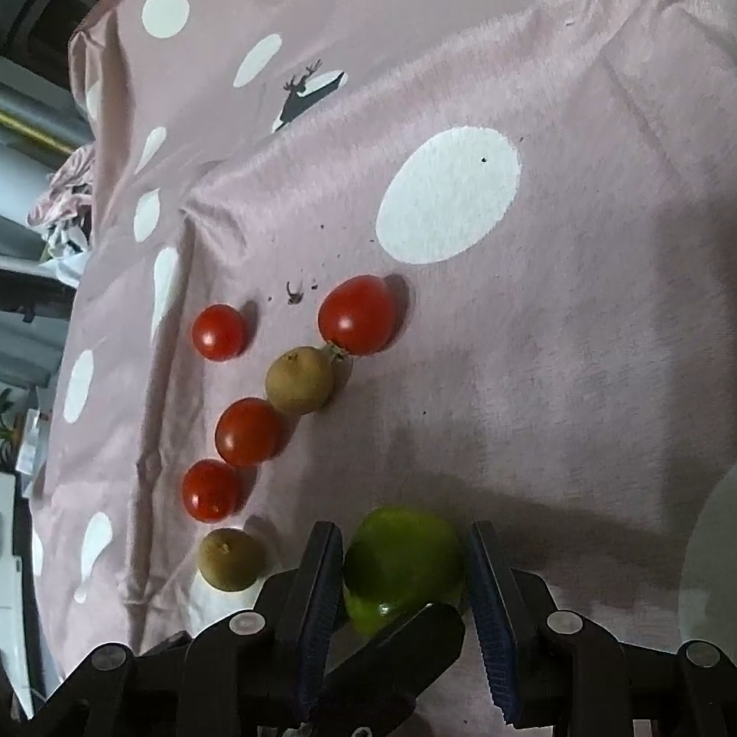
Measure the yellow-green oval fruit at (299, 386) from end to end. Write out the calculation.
Physical size ≈ 2.5 cm
Endpoints: (299, 347), (299, 415)
Apparent size = 415 - 347 = 68 px
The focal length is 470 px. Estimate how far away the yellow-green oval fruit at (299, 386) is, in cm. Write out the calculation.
Distance from the camera = focal length × physical size / apparent size = 470 × 2.5 / 68 = 17.3 cm
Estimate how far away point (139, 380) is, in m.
0.282
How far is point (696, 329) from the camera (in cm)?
10.1
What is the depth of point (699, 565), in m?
0.091
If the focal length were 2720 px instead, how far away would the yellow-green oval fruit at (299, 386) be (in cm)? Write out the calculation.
Distance from the camera = focal length × physical size / apparent size = 2720 × 2.5 / 68 = 100.0 cm
